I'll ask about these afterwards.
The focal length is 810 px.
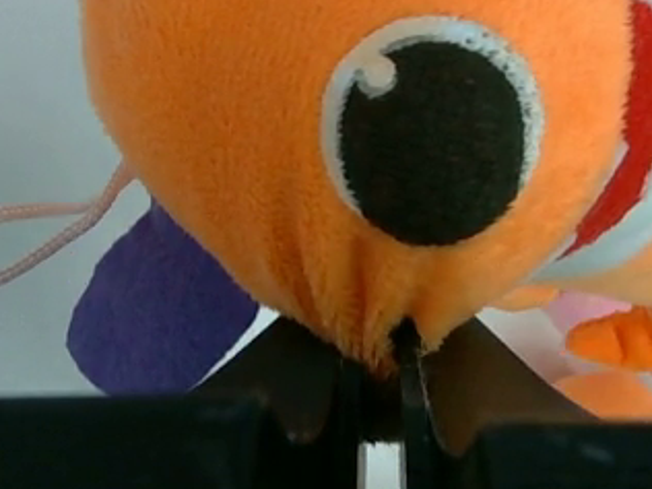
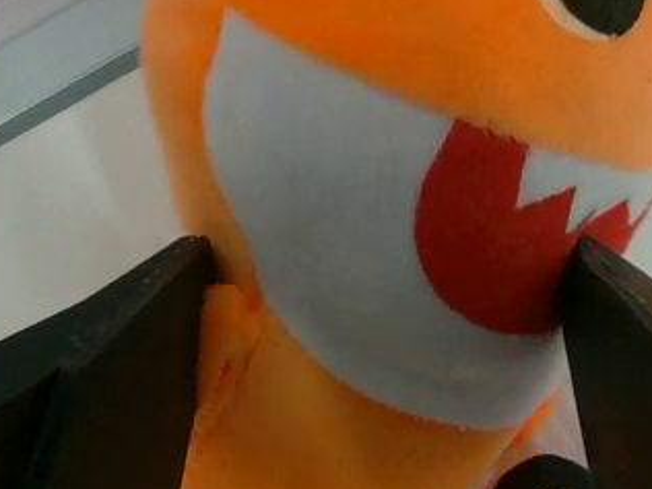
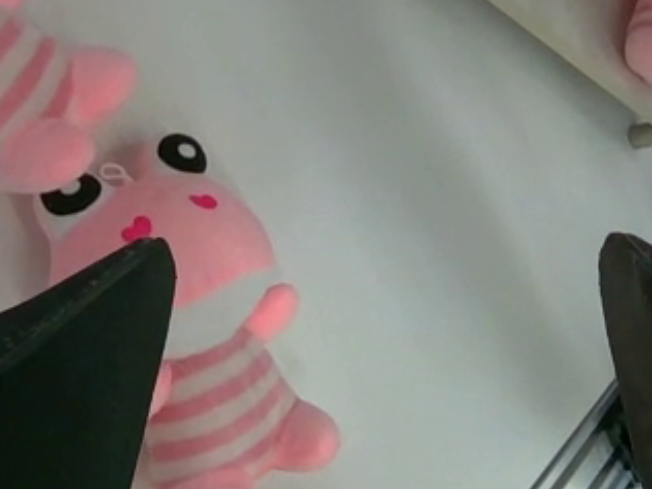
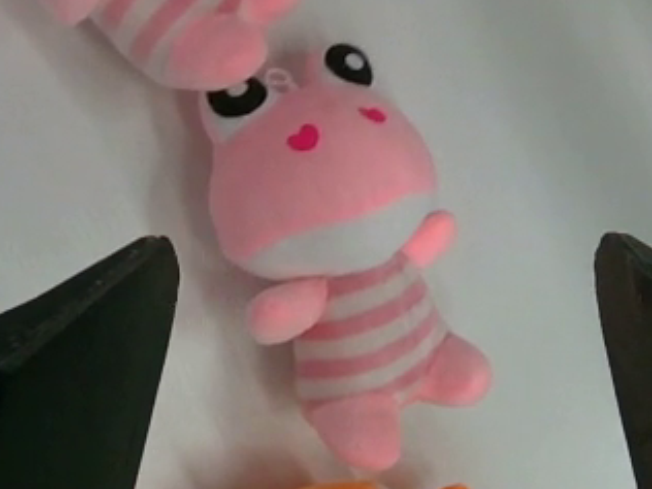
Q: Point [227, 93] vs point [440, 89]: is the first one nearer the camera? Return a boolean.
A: True
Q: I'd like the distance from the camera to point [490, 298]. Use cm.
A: 50 cm.
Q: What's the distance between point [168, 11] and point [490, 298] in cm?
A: 27 cm
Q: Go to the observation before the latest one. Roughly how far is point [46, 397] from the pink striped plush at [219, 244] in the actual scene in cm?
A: approx 31 cm
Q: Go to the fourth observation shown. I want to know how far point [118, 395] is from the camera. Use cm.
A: Estimated at 12 cm.
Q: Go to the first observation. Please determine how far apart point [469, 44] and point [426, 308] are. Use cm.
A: 3 cm
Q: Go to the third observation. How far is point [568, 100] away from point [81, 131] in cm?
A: My estimate is 47 cm.
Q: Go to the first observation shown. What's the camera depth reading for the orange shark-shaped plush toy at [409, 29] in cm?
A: Around 8 cm.
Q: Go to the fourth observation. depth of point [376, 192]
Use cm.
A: About 37 cm from the camera.
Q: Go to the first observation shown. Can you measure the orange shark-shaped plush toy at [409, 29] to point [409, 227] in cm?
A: It comes to 2 cm.
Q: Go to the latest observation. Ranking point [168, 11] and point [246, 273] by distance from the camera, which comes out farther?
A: Point [246, 273] is more distant.
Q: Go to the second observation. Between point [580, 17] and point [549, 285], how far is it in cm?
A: My estimate is 4 cm.
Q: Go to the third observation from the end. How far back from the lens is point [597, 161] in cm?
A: I'd estimate 11 cm.
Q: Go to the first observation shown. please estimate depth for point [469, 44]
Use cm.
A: Somewhere near 8 cm.
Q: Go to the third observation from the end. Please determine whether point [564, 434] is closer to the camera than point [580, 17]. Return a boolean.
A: False
